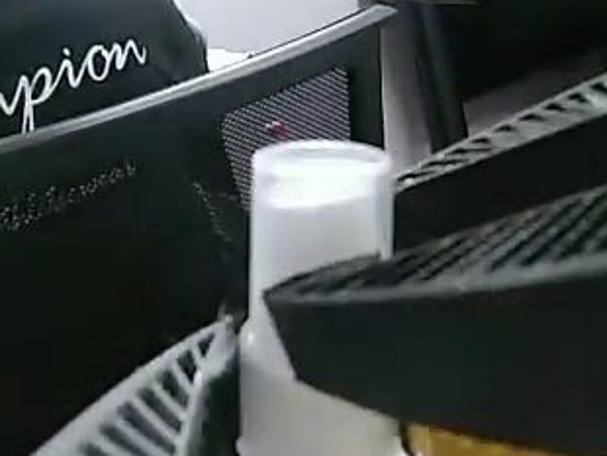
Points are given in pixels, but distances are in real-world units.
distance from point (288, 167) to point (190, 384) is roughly 3.0 cm
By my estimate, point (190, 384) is 10.8 cm from the camera.
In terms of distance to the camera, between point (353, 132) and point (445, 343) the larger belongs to point (353, 132).
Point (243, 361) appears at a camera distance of 11.8 cm.
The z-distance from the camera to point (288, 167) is 11.5 cm.
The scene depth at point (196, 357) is 11.4 cm.
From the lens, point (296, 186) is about 11.1 cm away.
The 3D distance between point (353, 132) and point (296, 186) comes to 54.8 cm.
